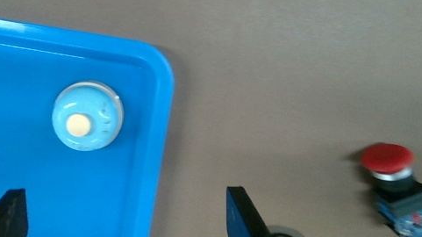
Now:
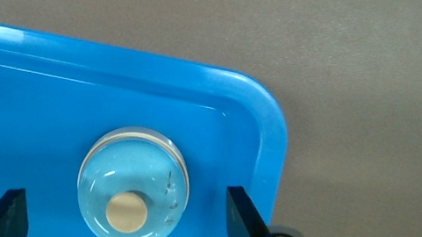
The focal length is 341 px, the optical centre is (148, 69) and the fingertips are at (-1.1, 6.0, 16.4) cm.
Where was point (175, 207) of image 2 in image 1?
[108, 123]
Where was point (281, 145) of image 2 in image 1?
[170, 86]
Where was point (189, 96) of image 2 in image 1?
[118, 58]
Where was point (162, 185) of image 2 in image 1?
[99, 110]
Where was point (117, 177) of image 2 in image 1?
[73, 107]
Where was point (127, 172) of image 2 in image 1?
[79, 104]
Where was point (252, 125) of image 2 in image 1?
[154, 75]
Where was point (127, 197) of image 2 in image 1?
[79, 117]
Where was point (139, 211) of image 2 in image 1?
[85, 123]
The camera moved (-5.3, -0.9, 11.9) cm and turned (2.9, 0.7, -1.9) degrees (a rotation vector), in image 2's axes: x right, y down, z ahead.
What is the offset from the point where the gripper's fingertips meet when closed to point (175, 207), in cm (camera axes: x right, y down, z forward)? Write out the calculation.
Match in image 1: (108, 123)
Lens distortion: small
Without the rotation = (108, 123) rotated by (-2.9, -0.7, 1.9) degrees = (101, 139)
Shift in x = 101 - 175 = -74 px
Pixels from centre = 101 - 148 = -47 px
Depth = (focal length * move right - pixels from centre * move ahead) / shift = (341 * (-5.3) - (-47) * 11.9) / (-74) = (-1807.3 - (-559.3)) / (-74) = -1248 / (-74) = 16.9 cm
Right of the camera = (x - centre x) * depth / focal length = (175 - 148) * 16.9 / 341 = 1.3 cm
Down from the camera = (y - centre y) * depth / focal length = (207 - 69) * 16.9 / 341 = 6.8 cm
Offset = (right, down, depth) - fingertips = (1.3, 6.8, 16.9) - (-1.1, 6.0, 16.4) = (2.4, 0.8, 0.5) cm
Would closing now pinch that exact spot? maybe
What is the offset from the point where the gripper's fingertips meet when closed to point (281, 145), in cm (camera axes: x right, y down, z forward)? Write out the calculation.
Match in image 1: (170, 86)
Lens distortion: small
Without the rotation = (170, 86) rotated by (-2.9, -0.7, 1.9) degrees = (165, 104)
Shift in x = 165 - 281 = -116 px
Pixels from centre = 165 - 148 = 17 px
Depth = (focal length * move right - pixels from centre * move ahead) / shift = (341 * (-5.3) - 17 * 11.9) / (-116) = (-1807.3 - 202.3) / (-116) = -2009.6 / (-116) = 17.3 cm
Right of the camera = (x - centre x) * depth / focal length = (281 - 148) * 17.3 / 341 = 6.7 cm
Down from the camera = (y - centre y) * depth / focal length = (145 - 69) * 17.3 / 341 = 3.9 cm
Offset = (right, down, depth) - fingertips = (6.7, 3.9, 17.3) - (-1.1, 6.0, 16.4) = (7.8, -2.1, 0.9) cm
Would closing now pinch that exact spot? no
